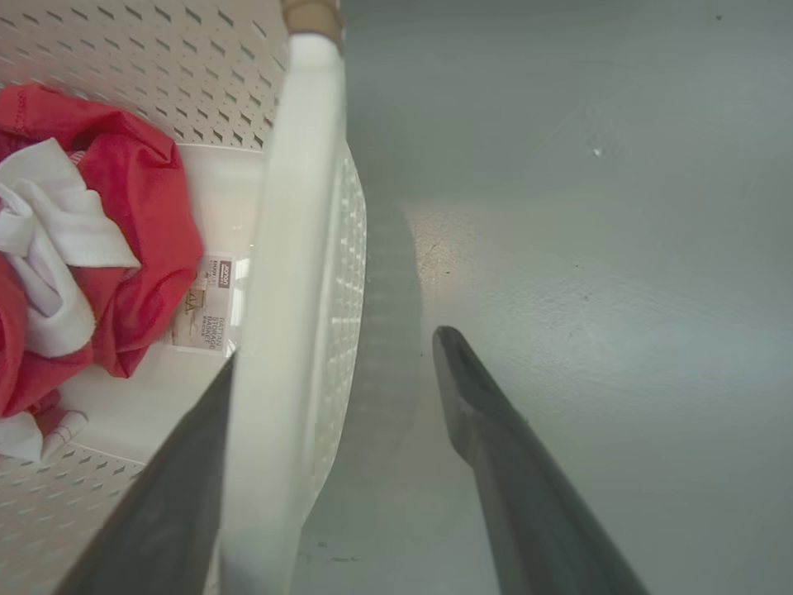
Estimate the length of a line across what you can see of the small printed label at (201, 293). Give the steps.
Real size ≈ 5.3 cm
Edge pixels: (194, 351), (207, 255)
Apparent size = √((207 − 194)² + (351 − 255)²) = 97 px
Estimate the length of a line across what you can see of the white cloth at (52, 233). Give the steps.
Real size ≈ 7.9 cm
Edge pixels: (18, 151), (93, 331)
Apparent size = √((93 − 18)² + (331 − 151)²) = 195 px
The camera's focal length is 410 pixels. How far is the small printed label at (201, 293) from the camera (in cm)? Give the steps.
Distance from the camera = focal length × real size / apparent size = 410 × 5.3 / 97 = 22.4 cm
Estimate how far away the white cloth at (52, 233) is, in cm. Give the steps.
Distance from the camera = focal length × real size / apparent size = 410 × 7.9 / 195 = 16.6 cm
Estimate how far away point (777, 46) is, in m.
0.179
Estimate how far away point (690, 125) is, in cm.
18.8
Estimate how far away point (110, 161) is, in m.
0.193
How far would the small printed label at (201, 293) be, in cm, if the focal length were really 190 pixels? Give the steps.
Distance from the camera = focal length × real size / apparent size = 190 × 5.3 / 97 = 10.4 cm
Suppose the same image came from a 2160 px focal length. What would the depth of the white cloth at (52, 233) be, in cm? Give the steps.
Distance from the camera = focal length × real size / apparent size = 2160 × 7.9 / 195 = 87.5 cm
